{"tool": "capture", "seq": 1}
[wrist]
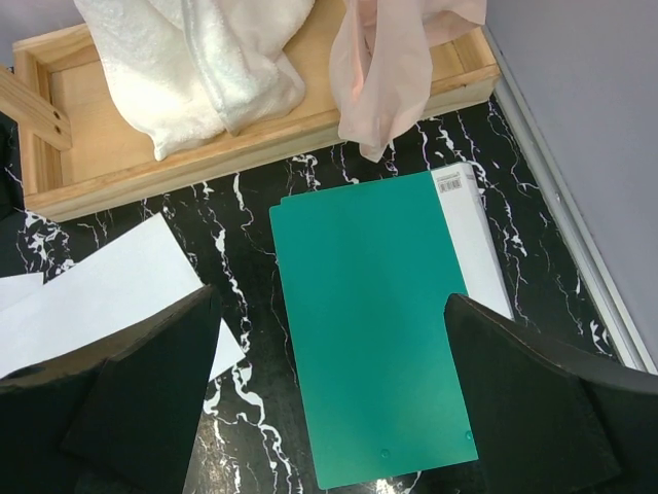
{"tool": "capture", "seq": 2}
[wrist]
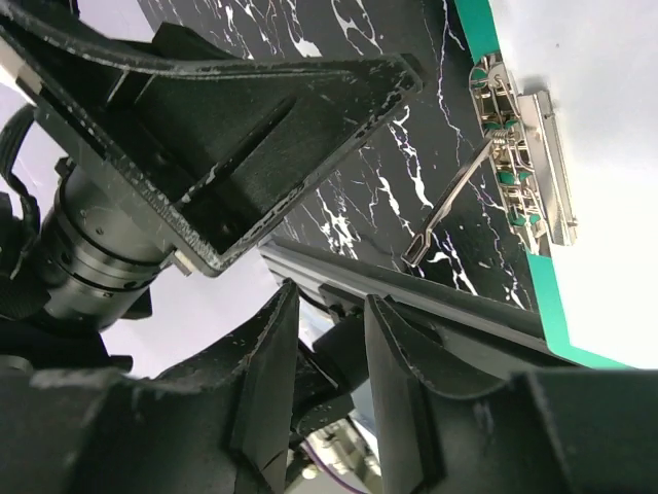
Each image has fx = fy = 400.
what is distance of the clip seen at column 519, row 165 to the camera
16.9 centimeters.
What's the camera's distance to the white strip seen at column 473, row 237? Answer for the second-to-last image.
46.3 centimeters.
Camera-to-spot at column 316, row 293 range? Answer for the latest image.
54.1 centimeters.
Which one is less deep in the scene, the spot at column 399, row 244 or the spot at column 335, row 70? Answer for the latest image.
The spot at column 335, row 70.
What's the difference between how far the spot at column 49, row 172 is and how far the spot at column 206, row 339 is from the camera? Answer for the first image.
35.0 centimeters.
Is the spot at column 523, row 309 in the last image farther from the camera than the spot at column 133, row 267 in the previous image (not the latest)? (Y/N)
N.
